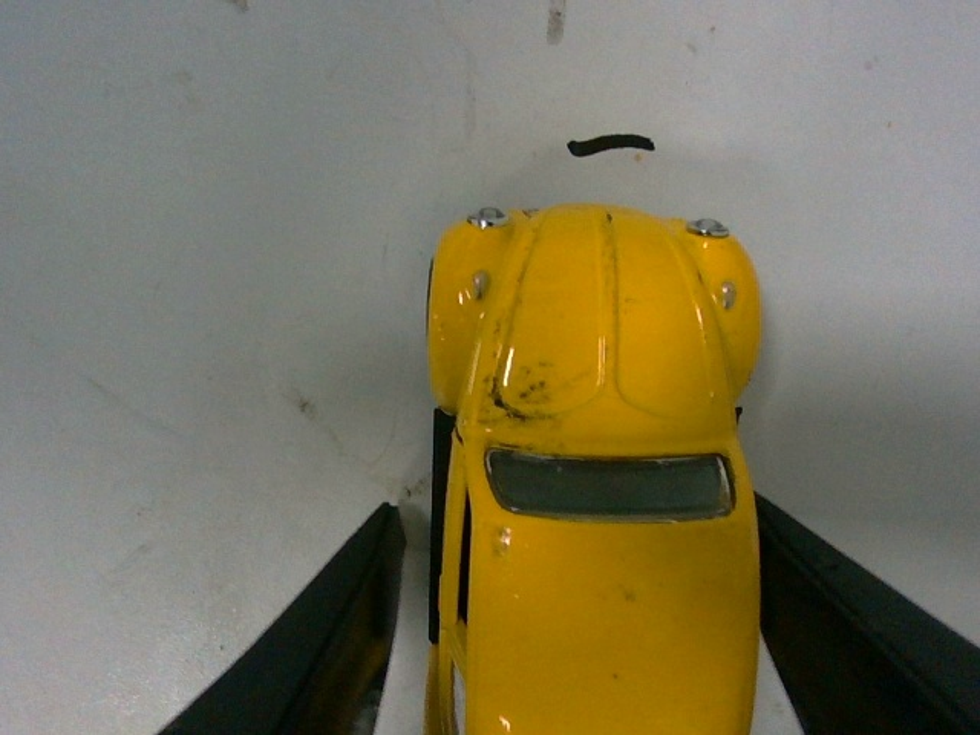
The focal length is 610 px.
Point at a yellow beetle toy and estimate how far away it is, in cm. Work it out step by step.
Location: (597, 476)
Edges: (447, 469), (745, 470)
Size in the image = sqrt((745 - 447)**2 + (470 - 469)**2) = 298 px
Actual size ~ 3.9 cm
Depth = focal length * actual size / size in the image = 610 * 3.9 / 298 = 8.0 cm
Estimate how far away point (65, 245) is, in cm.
10.2
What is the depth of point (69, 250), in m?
0.10
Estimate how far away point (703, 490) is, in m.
0.08
